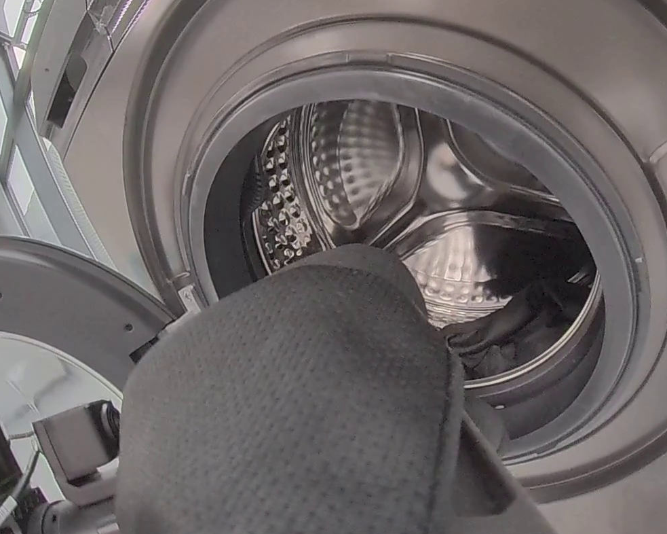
How much extra depth does pixel <532, 262> have over pixel <112, 363>? A rough figure will do.

0.17 metres

dist pixel <112, 363> to pixel <394, 232>? A rough figure will do.

0.39 metres

If I'm looking through this camera, how far away is pixel <664, 463>? A rough figure will do.

0.18 metres

Checking: how far is pixel <505, 10> from my camera right now? A rough figure will do.

0.10 metres

